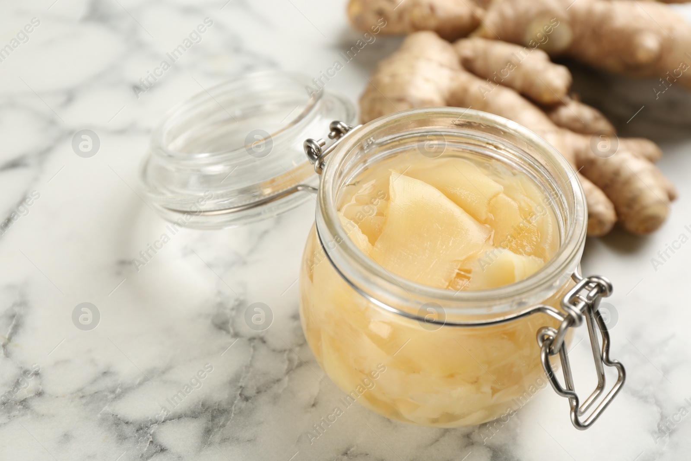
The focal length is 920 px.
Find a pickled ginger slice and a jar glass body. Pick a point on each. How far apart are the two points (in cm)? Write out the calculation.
Pickled ginger slice: pixel (425, 233), depth ≈ 28.6 cm
Jar glass body: pixel (397, 309), depth ≈ 27.1 cm
Gap across the image ≈ 2.4 cm
Depth gap = 28.6 − 27.1 = 1.5 cm
Distance = √(gap across the image² + depth gap²) = √(2.4² + 1.5²) = 2.8 cm
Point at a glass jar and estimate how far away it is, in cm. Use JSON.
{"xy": [359, 294], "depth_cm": 27.8}
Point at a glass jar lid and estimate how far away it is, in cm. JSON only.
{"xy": [238, 150], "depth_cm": 36.2}
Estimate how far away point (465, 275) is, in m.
0.285
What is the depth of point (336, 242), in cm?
27.4
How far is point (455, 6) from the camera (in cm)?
45.2
